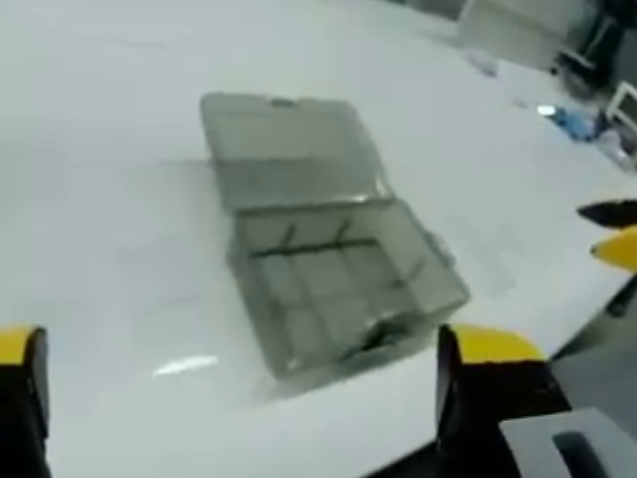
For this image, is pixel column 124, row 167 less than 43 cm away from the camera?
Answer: yep
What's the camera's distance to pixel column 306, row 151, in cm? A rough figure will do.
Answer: approximately 38 cm
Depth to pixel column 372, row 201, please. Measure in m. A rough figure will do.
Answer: approximately 0.37 m
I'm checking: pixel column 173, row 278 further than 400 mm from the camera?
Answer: nope
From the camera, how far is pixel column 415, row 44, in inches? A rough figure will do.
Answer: approximately 40 in
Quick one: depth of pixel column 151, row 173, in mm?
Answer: approximately 356 mm
